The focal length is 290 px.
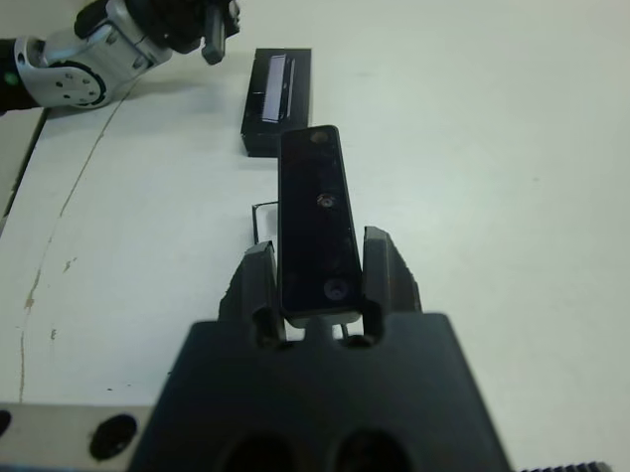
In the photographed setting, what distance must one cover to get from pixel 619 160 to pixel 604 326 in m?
0.169

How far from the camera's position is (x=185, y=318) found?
19.9 cm

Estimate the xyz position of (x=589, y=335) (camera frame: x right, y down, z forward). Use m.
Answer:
(0.184, 0.066, 0.184)

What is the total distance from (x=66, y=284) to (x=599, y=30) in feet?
2.100

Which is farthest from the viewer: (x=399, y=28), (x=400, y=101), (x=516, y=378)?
(x=399, y=28)

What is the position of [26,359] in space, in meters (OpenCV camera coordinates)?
(-0.187, 0.080, 0.188)

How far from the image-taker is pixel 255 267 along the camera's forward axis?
0.094 metres

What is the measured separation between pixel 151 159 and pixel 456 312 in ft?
0.908

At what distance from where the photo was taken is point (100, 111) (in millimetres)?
297

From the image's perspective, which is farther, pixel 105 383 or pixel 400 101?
pixel 400 101

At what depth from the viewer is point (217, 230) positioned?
9.11 inches

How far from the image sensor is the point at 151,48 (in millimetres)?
263

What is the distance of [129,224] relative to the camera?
23.6 centimetres

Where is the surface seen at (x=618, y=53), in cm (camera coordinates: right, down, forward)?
(36.9, -22.4, 33.7)

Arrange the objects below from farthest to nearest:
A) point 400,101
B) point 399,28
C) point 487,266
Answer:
point 399,28 → point 400,101 → point 487,266

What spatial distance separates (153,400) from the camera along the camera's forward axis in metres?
0.174

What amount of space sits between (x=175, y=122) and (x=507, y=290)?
1.037 ft

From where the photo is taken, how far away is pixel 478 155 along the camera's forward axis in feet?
0.860

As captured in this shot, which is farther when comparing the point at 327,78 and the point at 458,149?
the point at 327,78

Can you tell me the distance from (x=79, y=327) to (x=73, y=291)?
28 millimetres

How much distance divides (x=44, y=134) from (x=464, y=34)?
461mm

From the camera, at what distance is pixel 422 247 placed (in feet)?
0.720

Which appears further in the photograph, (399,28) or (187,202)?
(399,28)
